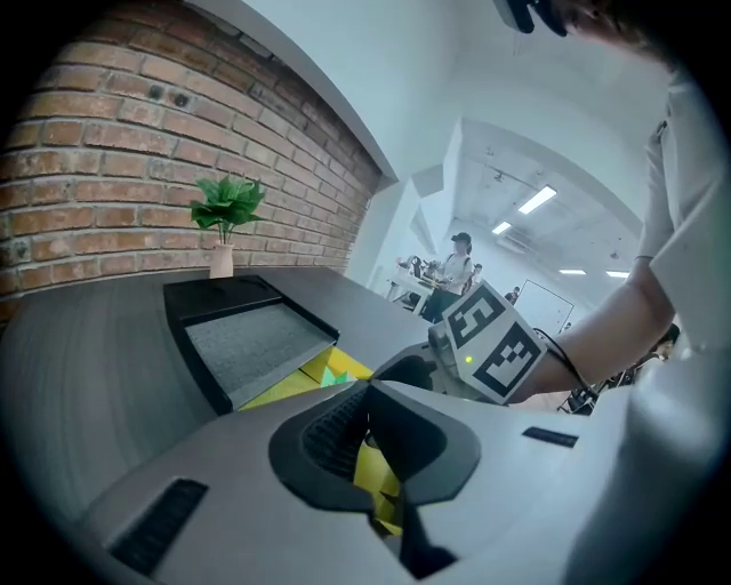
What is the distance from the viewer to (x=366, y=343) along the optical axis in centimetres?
44.7

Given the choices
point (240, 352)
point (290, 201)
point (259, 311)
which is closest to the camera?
point (240, 352)

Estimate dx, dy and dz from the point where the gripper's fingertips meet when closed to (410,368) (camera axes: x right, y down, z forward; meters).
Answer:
(0.050, 0.044, 0.098)

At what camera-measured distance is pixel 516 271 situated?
374.8 cm

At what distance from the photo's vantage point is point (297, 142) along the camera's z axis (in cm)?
48.2

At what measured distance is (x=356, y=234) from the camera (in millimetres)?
1161

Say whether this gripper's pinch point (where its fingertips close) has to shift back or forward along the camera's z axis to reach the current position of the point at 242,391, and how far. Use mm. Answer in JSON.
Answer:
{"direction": "forward", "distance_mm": 35}

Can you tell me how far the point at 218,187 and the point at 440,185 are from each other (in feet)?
4.60

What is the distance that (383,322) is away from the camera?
61.4cm

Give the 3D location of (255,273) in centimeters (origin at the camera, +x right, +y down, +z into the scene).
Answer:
(-40.3, -7.3, 56.1)

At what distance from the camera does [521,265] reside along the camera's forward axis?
12.054 ft

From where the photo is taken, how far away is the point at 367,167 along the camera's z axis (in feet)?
2.89

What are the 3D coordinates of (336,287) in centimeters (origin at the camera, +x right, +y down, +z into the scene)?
(-13.2, -2.8, 76.5)

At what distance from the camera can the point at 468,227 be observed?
163.48 inches

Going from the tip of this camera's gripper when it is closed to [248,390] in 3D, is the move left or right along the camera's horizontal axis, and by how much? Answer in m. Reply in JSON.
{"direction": "left", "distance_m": 0.135}

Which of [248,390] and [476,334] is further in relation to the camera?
[248,390]

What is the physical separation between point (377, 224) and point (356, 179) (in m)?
0.33

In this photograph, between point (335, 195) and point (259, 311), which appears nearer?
point (259, 311)

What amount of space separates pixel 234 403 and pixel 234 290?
220 millimetres

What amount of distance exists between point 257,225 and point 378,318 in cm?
56.5

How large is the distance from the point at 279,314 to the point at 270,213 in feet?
1.54

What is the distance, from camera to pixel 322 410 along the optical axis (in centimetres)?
7.1

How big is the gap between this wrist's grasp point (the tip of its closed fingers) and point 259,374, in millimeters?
155

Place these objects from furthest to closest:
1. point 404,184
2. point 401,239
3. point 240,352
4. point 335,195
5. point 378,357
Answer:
point 401,239 > point 404,184 > point 335,195 > point 378,357 > point 240,352

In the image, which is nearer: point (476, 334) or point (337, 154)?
point (476, 334)

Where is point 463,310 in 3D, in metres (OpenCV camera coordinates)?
(0.095, 0.016, 0.153)

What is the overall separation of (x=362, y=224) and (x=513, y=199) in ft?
12.10
